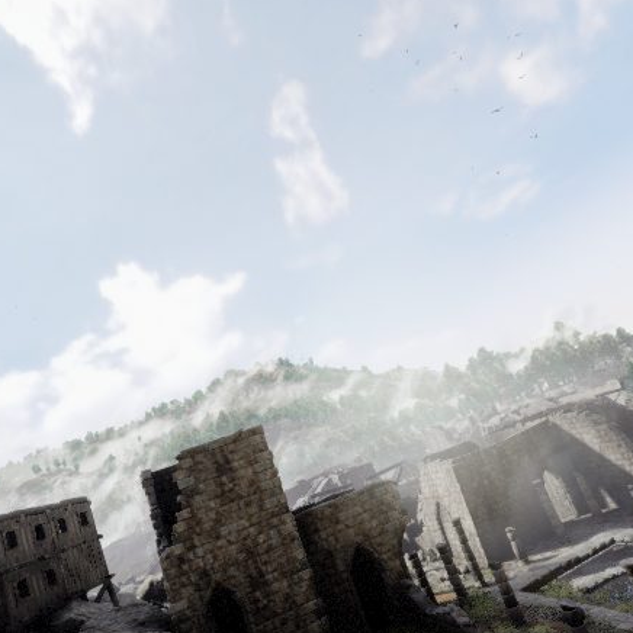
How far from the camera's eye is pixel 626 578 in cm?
2310

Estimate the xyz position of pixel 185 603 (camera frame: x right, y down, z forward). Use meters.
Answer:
(-5.46, 11.95, 18.20)

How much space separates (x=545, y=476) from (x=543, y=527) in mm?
4268

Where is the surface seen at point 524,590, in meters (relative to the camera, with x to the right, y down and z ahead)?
(10.86, 14.59, 24.53)

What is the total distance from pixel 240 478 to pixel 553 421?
27.0m

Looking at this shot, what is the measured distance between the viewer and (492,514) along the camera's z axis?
32247mm

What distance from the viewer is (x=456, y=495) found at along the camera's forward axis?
3223 centimetres

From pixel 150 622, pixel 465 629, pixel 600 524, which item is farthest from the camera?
pixel 600 524

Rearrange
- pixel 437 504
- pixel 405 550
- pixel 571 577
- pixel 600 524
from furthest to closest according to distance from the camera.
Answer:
pixel 405 550 → pixel 437 504 → pixel 600 524 → pixel 571 577

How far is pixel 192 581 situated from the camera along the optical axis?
18613 mm

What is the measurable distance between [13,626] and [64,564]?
17.7 feet

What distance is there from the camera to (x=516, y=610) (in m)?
19.8

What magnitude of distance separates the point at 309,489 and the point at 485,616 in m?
50.3

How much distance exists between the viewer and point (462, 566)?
30481 millimetres

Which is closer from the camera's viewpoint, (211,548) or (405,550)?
(211,548)

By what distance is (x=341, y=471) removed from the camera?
2607 inches

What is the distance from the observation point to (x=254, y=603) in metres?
19.0

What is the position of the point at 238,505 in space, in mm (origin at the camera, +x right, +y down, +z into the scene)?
(-3562, 8689, 20305)

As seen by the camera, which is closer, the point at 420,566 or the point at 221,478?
the point at 221,478

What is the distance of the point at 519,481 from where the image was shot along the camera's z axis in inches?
1337

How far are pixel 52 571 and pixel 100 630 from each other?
8114 millimetres

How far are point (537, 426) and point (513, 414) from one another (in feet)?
154

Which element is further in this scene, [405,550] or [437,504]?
[405,550]
